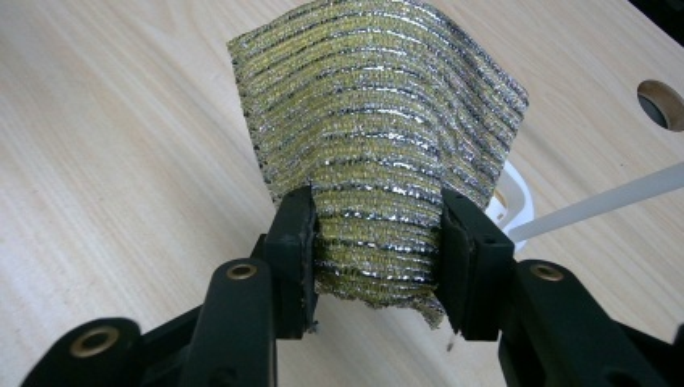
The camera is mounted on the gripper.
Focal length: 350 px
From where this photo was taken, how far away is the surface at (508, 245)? 72 millimeters
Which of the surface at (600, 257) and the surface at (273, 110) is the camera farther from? the surface at (600, 257)
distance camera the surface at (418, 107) 92 millimeters
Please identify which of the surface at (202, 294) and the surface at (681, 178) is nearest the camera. the surface at (681, 178)
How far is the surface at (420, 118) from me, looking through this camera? 92 millimeters
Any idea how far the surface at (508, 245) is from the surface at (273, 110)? 72 millimeters
